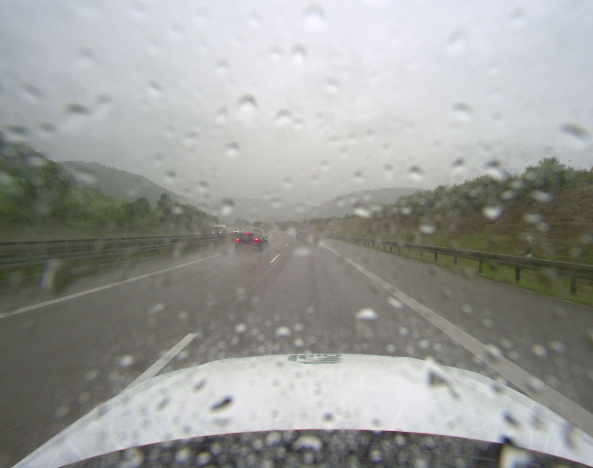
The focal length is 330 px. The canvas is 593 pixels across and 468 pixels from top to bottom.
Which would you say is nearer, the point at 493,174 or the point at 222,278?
the point at 222,278

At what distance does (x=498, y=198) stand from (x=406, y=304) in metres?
21.7

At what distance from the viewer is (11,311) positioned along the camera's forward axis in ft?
22.9

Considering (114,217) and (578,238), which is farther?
(114,217)

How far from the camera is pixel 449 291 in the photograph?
7.82 meters

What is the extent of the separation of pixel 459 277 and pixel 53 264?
15390 millimetres

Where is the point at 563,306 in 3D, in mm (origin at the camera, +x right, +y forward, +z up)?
(5125, 6101, -1364)

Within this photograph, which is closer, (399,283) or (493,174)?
(399,283)

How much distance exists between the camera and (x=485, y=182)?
25550 millimetres

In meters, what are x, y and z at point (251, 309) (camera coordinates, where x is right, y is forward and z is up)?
(-0.86, 6.51, -1.46)

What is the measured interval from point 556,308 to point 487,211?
69.2 ft

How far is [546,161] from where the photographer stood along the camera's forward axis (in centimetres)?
2094

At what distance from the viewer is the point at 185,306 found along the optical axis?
22.6ft

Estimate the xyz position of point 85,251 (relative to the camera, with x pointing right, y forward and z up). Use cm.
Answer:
(-994, 1612, -79)

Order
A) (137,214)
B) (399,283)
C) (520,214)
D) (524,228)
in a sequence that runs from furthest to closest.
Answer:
(137,214) > (520,214) > (524,228) > (399,283)

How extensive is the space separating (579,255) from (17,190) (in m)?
58.4

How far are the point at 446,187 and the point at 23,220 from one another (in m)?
50.3

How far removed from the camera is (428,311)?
6.01 metres

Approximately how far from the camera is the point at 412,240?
30.0m

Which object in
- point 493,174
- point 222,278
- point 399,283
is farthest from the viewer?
point 493,174

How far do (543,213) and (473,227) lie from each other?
16.7ft

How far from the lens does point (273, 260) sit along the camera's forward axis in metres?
17.3

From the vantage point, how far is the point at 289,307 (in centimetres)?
663
